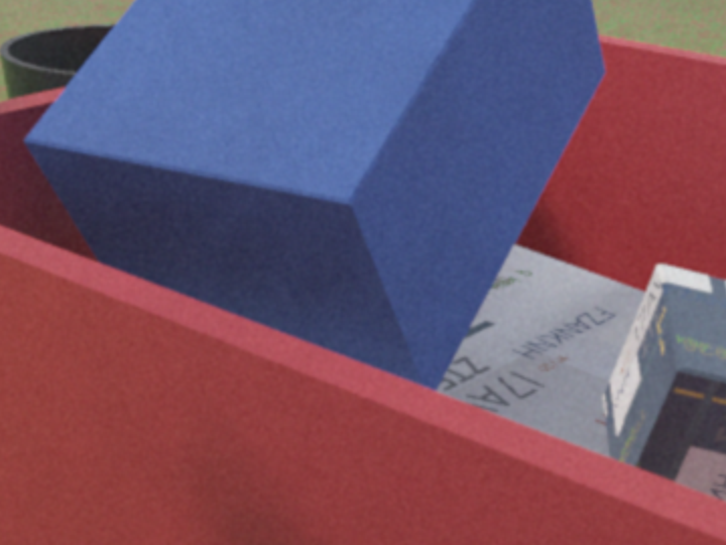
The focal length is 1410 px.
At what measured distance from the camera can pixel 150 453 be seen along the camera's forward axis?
285 mm

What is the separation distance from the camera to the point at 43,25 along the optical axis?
107.8cm

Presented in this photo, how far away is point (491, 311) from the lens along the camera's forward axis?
42.4 cm

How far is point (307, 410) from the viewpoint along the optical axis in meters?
0.253

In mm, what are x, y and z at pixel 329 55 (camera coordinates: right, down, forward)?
(-8, -53, 347)

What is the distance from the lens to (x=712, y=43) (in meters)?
1.111

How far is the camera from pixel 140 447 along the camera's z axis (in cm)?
28.7

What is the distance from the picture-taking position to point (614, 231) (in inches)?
21.34

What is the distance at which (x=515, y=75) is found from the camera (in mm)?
375

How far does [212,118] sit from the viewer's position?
1.129ft

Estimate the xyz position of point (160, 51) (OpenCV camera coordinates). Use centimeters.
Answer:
(-5.3, -5.8, 36.8)
